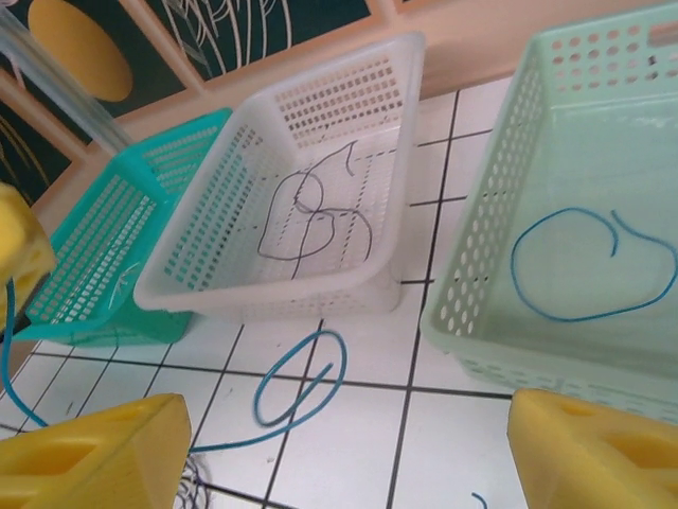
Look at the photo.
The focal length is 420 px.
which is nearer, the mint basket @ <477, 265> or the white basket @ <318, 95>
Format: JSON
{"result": "mint basket"}

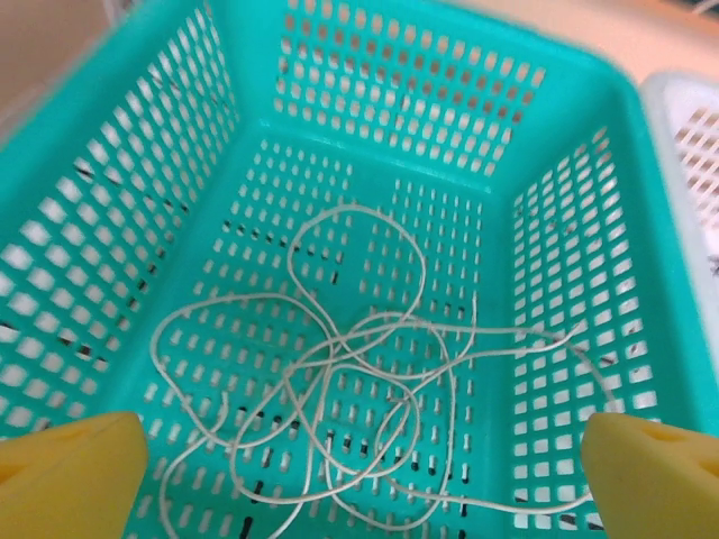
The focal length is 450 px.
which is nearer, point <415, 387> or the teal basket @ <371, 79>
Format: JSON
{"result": "point <415, 387>"}

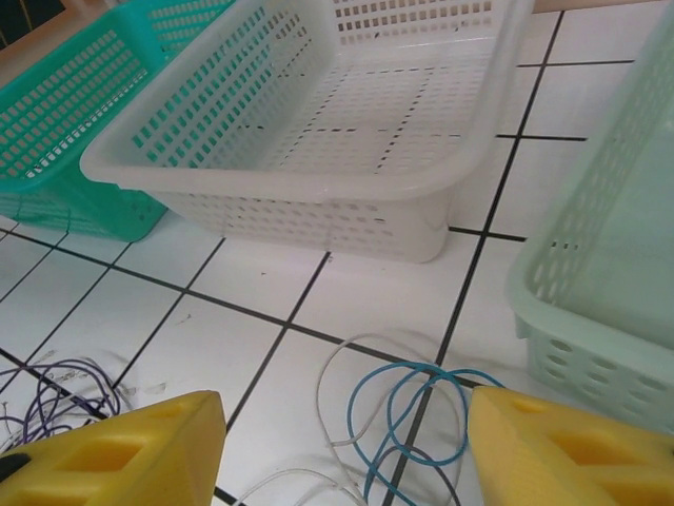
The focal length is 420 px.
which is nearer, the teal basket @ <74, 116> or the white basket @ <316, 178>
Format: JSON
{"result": "white basket"}

